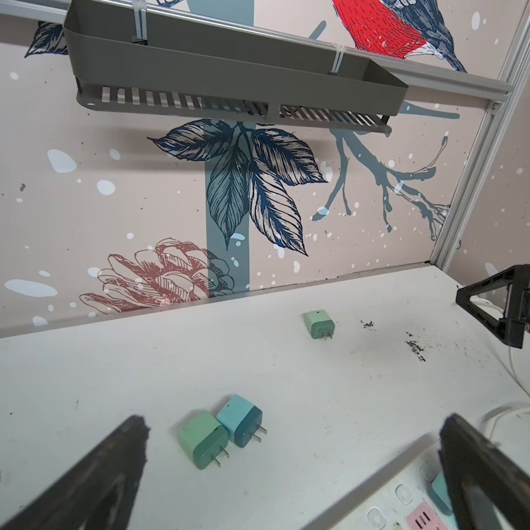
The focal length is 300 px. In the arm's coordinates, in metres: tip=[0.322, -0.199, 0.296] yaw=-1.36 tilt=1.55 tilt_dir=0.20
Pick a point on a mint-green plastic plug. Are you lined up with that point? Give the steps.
Mint-green plastic plug: pixel (202, 441)
Going straight down, the gripper lands: below the image
Gap right in the image ~ -0.066 m
Gap up in the image ~ 0.151 m
Image right, in the arm's axes = (cos(yaw), sin(yaw)) = (cos(-1.36), sin(-1.36)) = (0.209, -0.978)
Image up, in the arm's axes = (-sin(yaw), cos(yaw)) = (0.978, 0.209)
Move = gap right * image right + gap up * image up = -0.066 * (0.209, -0.978) + 0.151 * (0.978, 0.209) = (0.134, 0.096) m
Goal = tip + move = (0.322, -0.199) + (0.134, 0.096) = (0.456, -0.103) m
Distance to move = sqrt(0.134**2 + 0.096**2) = 0.165 m
Lined up (within 0.02 m)? 0.165 >= 0.02, so no
